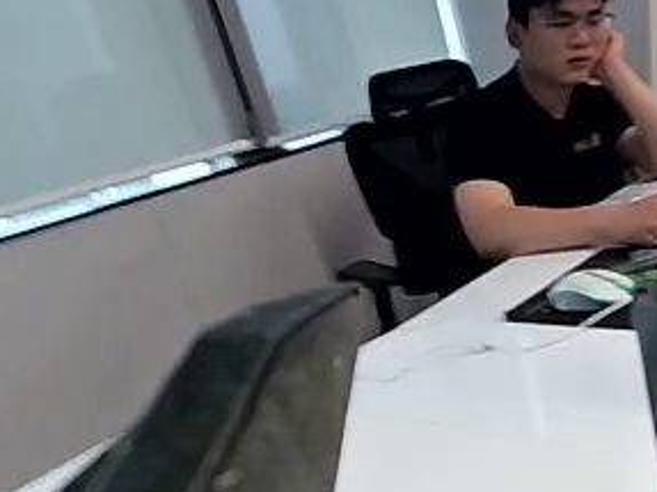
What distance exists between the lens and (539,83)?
1126mm

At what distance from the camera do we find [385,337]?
0.803 meters

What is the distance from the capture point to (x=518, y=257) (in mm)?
937

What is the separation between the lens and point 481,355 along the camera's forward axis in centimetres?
67.1

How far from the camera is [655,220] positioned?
0.799 m

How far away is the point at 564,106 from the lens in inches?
44.48

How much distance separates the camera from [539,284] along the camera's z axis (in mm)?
804

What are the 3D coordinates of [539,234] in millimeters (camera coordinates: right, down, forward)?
(285, -17, 913)

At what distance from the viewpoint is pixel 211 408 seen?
68mm

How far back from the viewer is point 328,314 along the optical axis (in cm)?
8.6

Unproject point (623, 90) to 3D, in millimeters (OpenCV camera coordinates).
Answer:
(472, -254, 1066)
